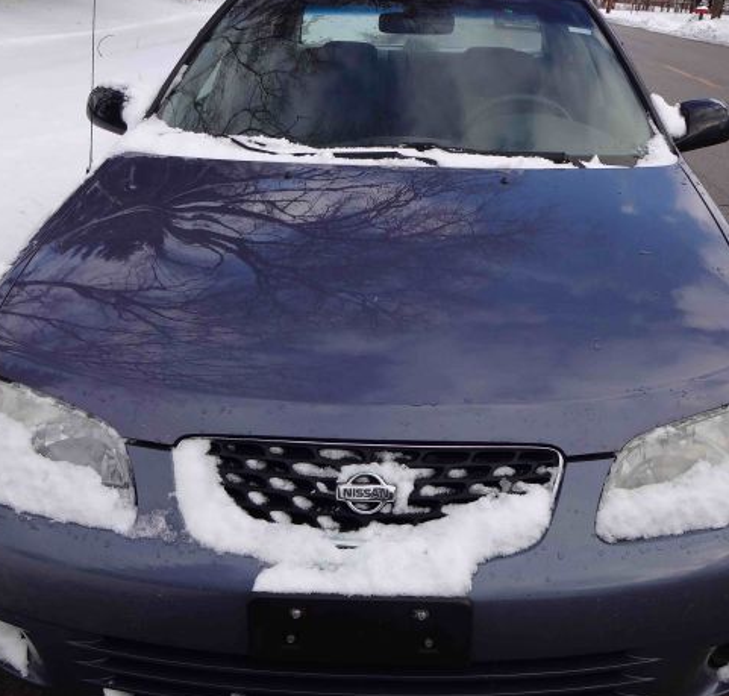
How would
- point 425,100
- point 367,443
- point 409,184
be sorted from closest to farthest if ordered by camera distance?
point 367,443 < point 409,184 < point 425,100

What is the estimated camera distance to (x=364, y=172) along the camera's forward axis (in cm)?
232

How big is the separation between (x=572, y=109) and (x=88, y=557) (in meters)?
2.00

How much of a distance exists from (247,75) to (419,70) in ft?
1.83

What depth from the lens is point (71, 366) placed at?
64.2 inches

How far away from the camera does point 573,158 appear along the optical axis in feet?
8.19

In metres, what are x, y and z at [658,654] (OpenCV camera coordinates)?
(0.50, 0.52, 1.50)

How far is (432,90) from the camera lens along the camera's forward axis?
2739mm

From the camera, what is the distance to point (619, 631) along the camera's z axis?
1.46 meters

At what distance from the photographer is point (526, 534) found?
1.46 meters

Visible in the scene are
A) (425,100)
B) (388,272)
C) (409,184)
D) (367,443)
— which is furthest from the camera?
(425,100)

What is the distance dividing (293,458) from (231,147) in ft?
4.24

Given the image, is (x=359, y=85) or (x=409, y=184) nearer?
(x=409, y=184)

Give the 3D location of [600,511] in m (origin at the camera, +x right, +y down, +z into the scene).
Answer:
(0.40, 0.28, 1.49)

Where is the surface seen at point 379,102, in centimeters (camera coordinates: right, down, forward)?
(5, -75, 270)

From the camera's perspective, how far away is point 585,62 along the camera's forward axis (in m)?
2.91

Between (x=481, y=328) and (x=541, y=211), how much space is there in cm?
58

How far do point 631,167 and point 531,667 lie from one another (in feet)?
4.89

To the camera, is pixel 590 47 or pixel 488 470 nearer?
pixel 488 470

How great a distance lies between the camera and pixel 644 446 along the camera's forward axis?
1.55 metres

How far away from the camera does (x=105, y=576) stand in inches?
58.2

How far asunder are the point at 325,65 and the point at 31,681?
6.56 feet

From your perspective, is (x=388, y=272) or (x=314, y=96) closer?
(x=388, y=272)
